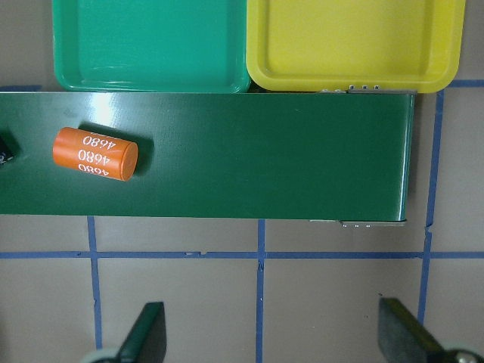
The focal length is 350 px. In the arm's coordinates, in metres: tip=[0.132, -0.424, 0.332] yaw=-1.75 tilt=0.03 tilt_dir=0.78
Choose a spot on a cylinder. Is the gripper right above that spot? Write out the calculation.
Cylinder: at (86, 151)
Where the gripper would land: (259, 208)
Gap right in the image ≈ -0.193 m
Gap up in the image ≈ 0.072 m
Image right, in the arm's axes = (cos(yaw), sin(yaw)) = (cos(-1.75), sin(-1.75)) = (-0.178, -0.984)
Image up, in the arm's axes = (-sin(yaw), cos(yaw)) = (0.984, -0.178)
Move = gap right × image right + gap up × image up = -0.193 × (-0.178, -0.984) + 0.072 × (0.984, -0.178) = (0.105, 0.177) m
Goal = tip + move = (0.132, -0.424) + (0.105, 0.177) = (0.237, -0.247) m
Distance to move = √(0.105² + 0.177²) = 0.206 m
Lined up (within 0.02 m)? 0.206 ≥ 0.02, so no
